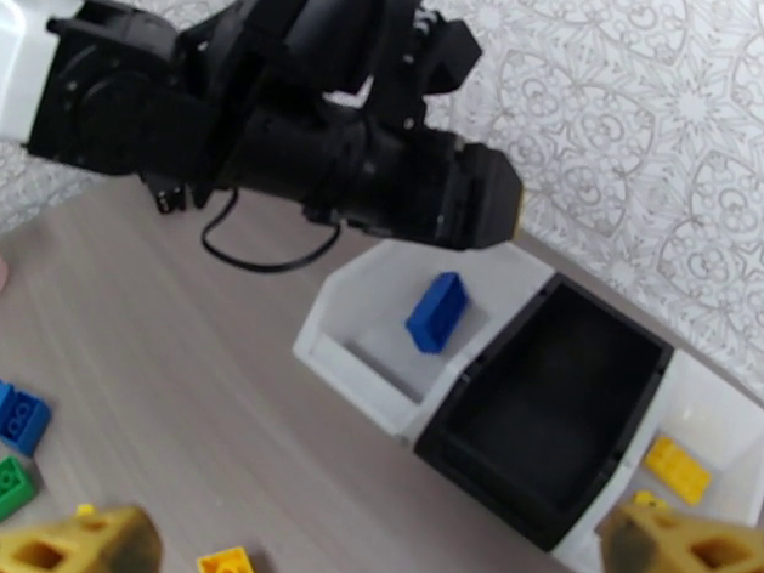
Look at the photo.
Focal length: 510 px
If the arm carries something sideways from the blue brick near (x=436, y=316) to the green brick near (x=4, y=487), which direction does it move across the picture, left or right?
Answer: Left
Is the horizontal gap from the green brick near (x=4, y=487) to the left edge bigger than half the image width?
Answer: No
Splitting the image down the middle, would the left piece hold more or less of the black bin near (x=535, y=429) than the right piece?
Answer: Less
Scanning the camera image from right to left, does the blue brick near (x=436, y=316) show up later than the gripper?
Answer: No
